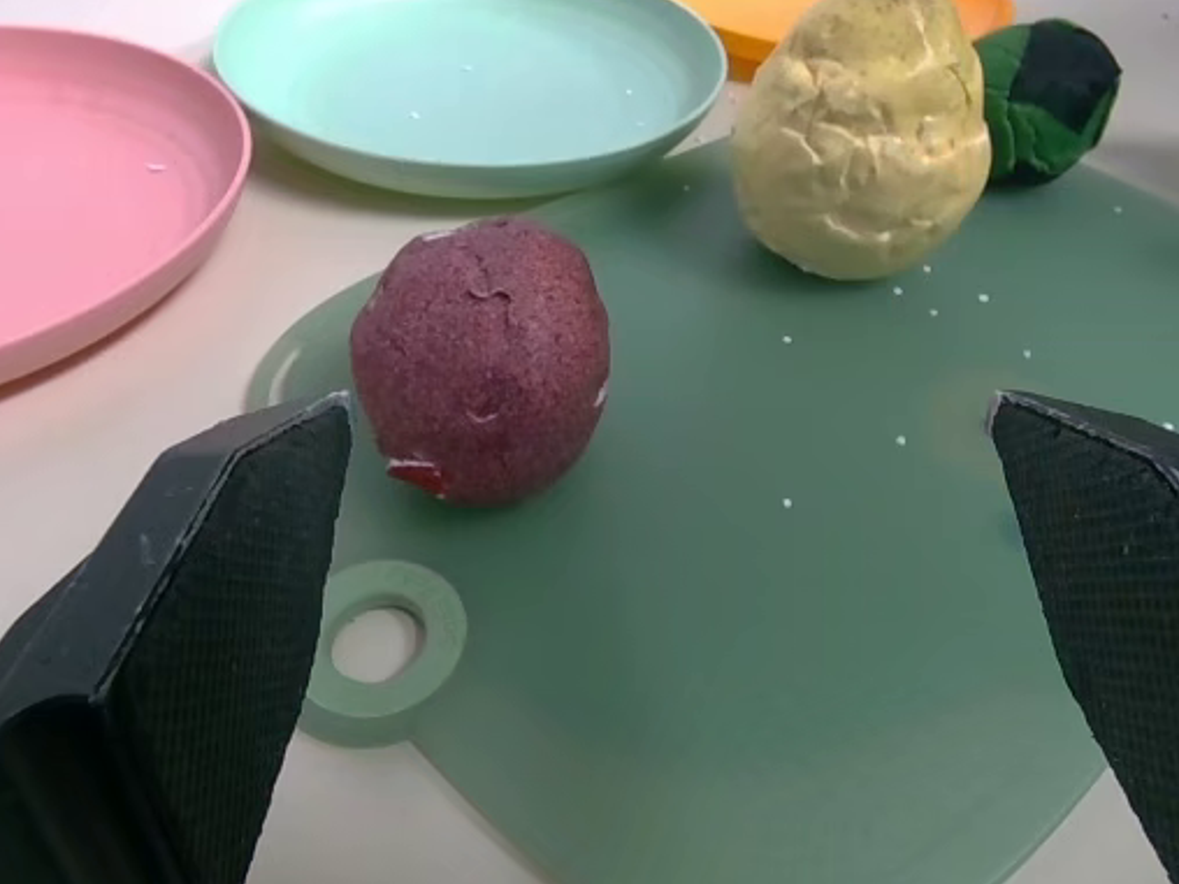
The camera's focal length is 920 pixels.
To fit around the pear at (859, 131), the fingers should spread 75 millimeters.
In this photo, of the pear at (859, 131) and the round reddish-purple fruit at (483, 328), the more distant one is the pear.
